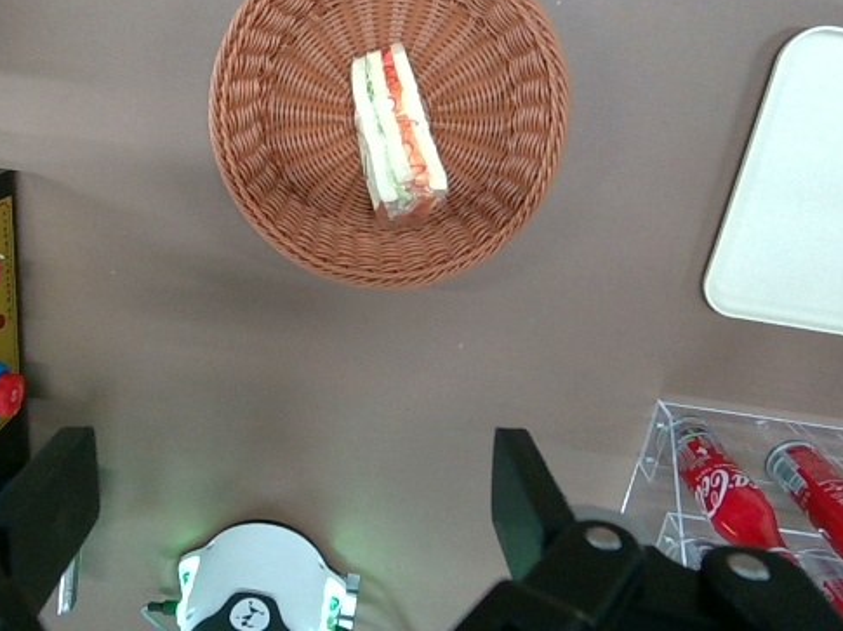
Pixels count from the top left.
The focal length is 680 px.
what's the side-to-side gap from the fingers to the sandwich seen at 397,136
Right 4.9cm.

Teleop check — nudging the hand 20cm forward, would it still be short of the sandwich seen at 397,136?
Yes.

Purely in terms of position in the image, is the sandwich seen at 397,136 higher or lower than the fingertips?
Higher.

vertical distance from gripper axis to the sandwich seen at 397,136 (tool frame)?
Up 5.9cm.

